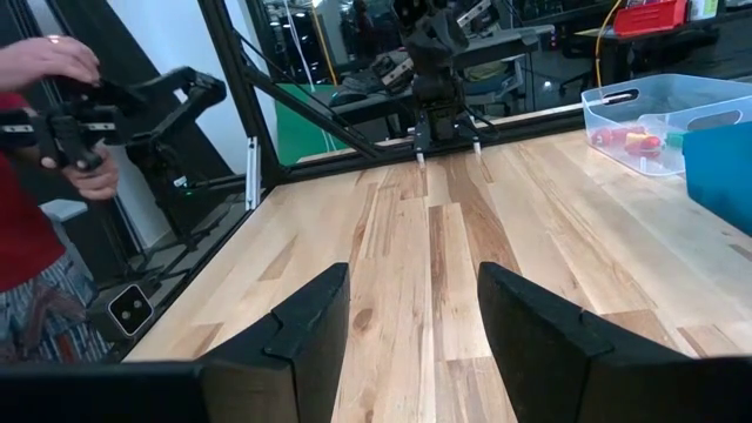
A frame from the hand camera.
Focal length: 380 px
What's the range from the camera to the blue bin located at (x=719, y=146) in cm? No need to be exact. Reply in plain English.
Answer: The depth is 35 cm.
In the left-right direction, how far is the blue bin located at (x=719, y=146) from the fingers in cm? No need to be exact. Reply in plain English.
Answer: Close to 30 cm right.
